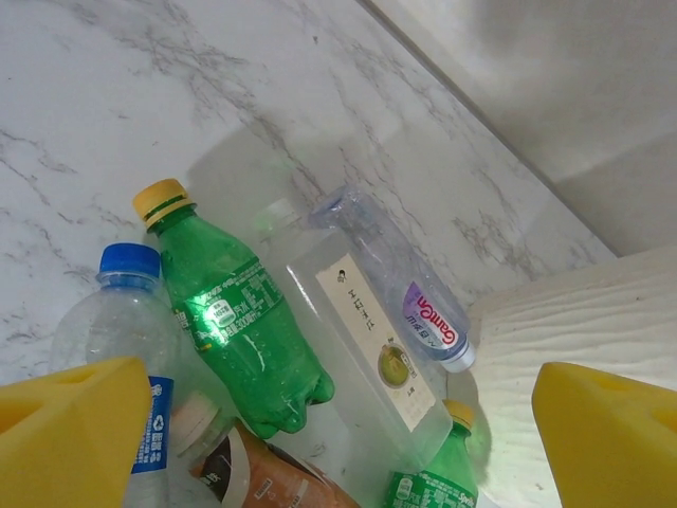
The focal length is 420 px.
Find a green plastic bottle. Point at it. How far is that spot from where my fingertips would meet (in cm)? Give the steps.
Where the fingertips would meet: pixel (341, 381), depth ≈ 9.5 cm
Green plastic bottle: pixel (234, 311), depth ≈ 22.1 cm
Ahead = object depth - fingertip depth = 22.1 - 9.5 = 12.6 cm
Right of the fingertips ≈ -5.6 cm
Down from the fingertips ≈ 0.2 cm
Total distance = √(ahead² + right² + down²) = √(12.6² + (-5.6)² + 0.2²) = 13.8 cm
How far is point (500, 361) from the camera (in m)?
0.34
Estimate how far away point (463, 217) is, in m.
0.46
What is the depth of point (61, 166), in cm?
24.4
